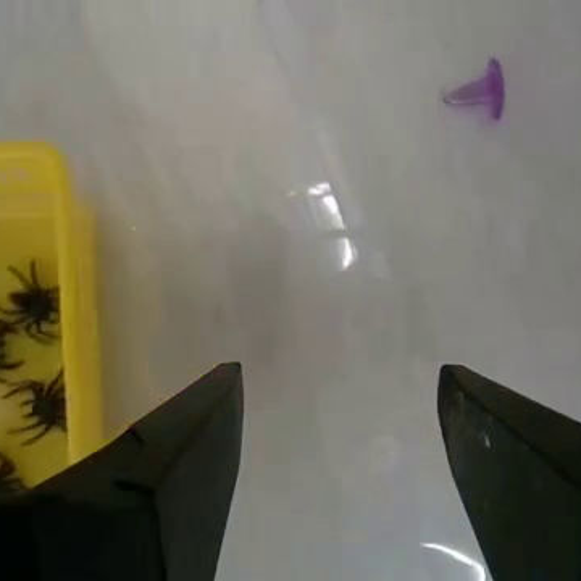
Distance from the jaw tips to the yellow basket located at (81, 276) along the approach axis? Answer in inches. The yellow basket located at (81, 276) is 2.3 inches ahead.
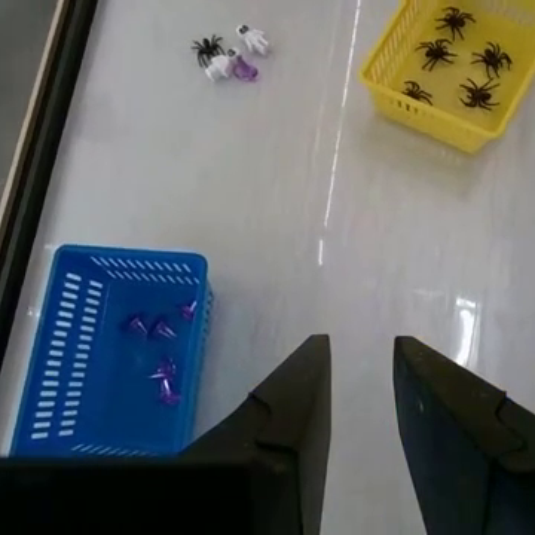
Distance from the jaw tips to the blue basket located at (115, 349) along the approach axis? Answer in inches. The blue basket located at (115, 349) is 9.1 inches ahead.
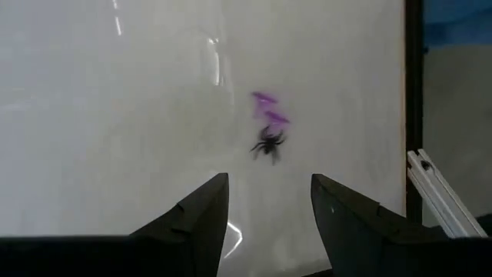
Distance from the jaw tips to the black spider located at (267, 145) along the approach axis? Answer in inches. The black spider located at (267, 145) is 4.5 inches ahead.
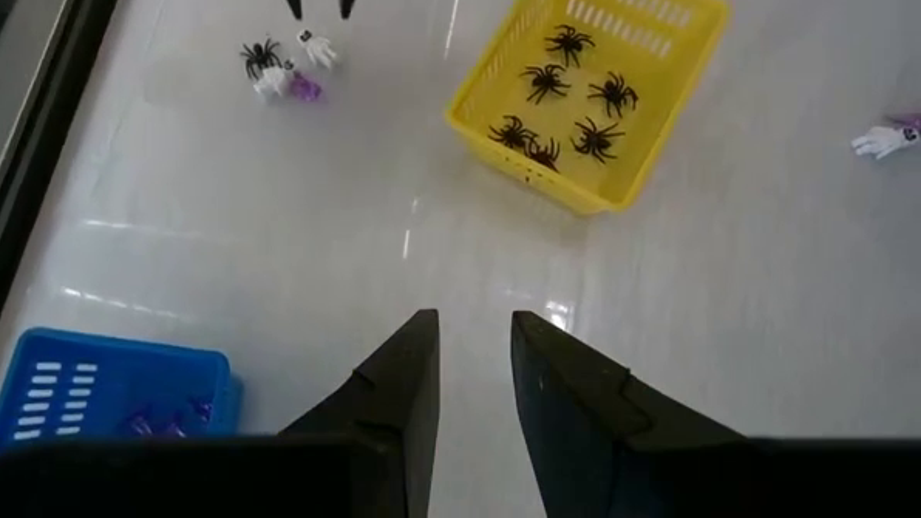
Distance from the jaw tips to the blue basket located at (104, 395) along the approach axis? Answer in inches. The blue basket located at (104, 395) is 5.8 inches ahead.
